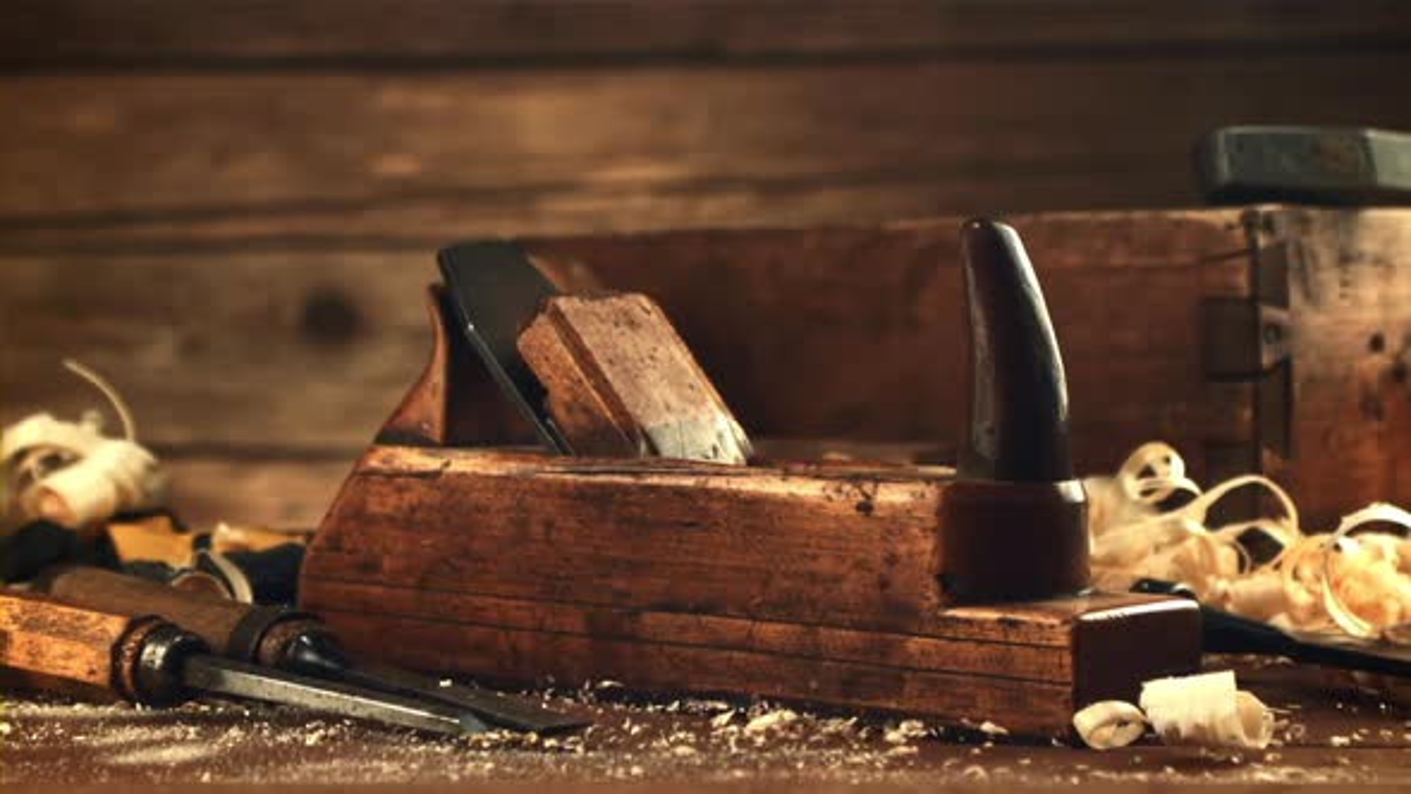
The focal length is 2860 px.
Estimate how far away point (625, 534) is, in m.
0.77
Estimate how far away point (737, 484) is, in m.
0.76
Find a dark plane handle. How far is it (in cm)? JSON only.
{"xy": [1012, 441], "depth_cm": 72.2}
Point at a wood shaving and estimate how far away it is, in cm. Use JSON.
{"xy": [1206, 711], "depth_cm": 71.0}
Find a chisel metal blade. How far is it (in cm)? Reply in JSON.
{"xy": [324, 697], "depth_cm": 74.0}
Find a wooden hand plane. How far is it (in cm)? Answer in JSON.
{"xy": [759, 551], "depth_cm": 75.2}
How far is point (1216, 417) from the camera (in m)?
0.96
